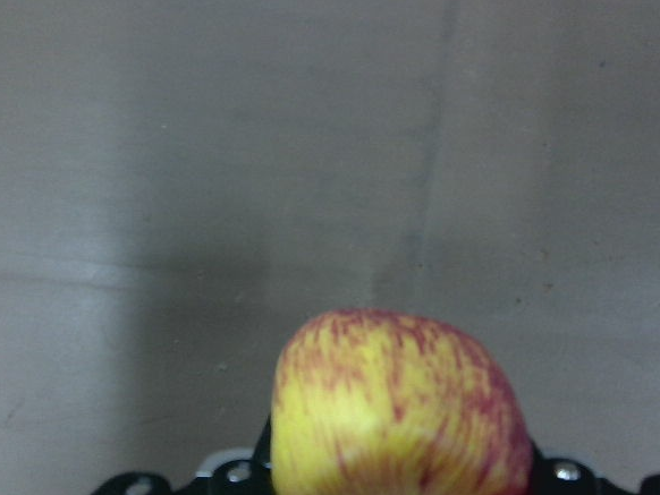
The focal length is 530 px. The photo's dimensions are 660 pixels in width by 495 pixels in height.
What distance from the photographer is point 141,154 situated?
20.8cm

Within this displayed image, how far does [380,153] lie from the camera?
0.21m

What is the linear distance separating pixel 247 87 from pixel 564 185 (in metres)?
0.13

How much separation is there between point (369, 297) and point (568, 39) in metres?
0.13

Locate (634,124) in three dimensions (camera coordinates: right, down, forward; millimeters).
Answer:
(122, -50, 209)

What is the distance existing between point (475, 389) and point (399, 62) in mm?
139

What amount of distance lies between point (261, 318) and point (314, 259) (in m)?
0.03

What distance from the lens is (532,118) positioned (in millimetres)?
209

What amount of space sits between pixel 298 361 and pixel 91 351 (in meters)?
0.14

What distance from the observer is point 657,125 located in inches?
8.25

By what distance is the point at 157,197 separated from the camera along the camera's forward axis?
0.21m

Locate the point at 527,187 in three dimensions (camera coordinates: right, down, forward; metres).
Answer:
(0.080, -0.024, 0.211)

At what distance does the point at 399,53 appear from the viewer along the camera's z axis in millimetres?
206

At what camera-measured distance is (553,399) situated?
0.22 meters

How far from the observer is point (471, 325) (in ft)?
0.71

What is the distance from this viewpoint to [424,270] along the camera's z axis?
8.41 inches

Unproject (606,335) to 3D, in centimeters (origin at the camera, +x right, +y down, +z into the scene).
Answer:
(11.5, 3.7, 21.7)
